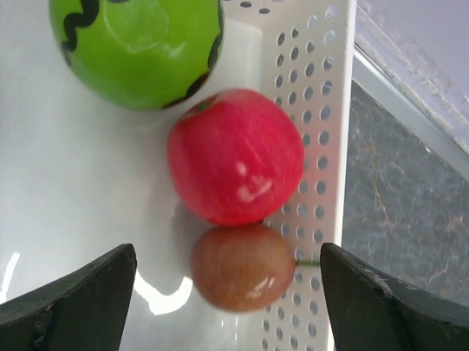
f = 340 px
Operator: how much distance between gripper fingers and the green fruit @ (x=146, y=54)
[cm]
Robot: 9.0
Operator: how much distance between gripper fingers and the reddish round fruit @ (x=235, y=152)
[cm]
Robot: 5.3
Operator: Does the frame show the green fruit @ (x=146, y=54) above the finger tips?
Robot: yes
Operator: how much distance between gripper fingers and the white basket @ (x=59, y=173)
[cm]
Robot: 11.7
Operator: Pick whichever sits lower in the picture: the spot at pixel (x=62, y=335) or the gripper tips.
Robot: the spot at pixel (x=62, y=335)
